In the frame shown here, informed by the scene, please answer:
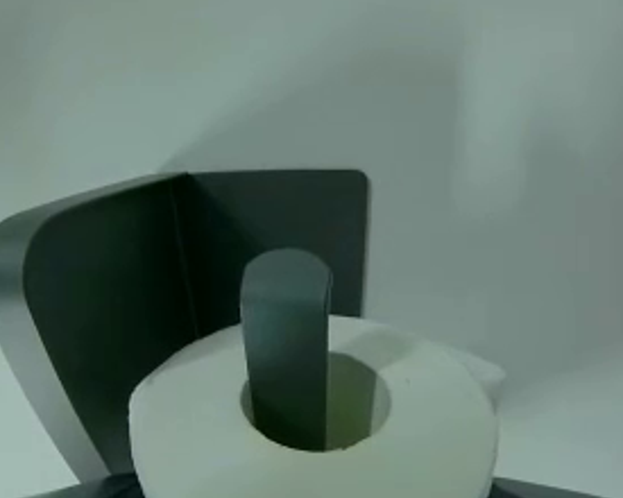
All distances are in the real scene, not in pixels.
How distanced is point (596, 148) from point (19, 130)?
0.27m

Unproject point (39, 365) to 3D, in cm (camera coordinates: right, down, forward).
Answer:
(-7.0, 2.7, 7.1)

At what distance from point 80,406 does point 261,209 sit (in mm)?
99

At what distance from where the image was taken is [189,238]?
15.0 cm

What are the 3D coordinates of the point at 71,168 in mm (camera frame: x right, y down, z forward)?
(-118, -43, 152)

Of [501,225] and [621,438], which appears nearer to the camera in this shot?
[501,225]

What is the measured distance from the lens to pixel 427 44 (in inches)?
4.61

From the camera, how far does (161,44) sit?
12.9 cm

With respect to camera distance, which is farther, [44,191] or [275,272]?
[44,191]

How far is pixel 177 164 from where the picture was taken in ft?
0.47

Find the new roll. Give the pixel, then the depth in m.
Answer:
[313, 465], 0.054 m

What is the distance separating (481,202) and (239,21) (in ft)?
0.39

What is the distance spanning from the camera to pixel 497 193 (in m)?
0.13

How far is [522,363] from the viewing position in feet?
0.50

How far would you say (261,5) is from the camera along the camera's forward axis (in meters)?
0.12

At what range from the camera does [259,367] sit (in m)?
0.07

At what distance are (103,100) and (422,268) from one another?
0.526 feet

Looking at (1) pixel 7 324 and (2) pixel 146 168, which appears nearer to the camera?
(1) pixel 7 324
